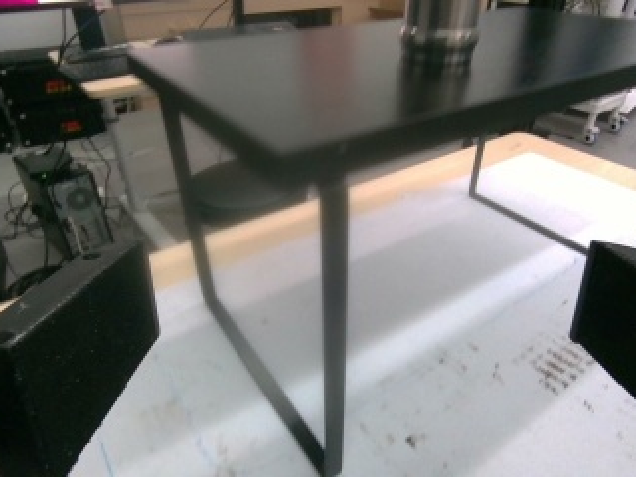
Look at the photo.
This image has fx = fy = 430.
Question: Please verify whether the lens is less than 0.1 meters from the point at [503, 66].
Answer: No.

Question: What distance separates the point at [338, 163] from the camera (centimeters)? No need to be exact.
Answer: 15 centimeters.

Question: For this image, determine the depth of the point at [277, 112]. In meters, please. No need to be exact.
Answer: 0.17 meters.

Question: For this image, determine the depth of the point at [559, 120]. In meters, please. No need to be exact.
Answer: 2.56 meters.

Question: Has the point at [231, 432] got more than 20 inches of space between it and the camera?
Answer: No.

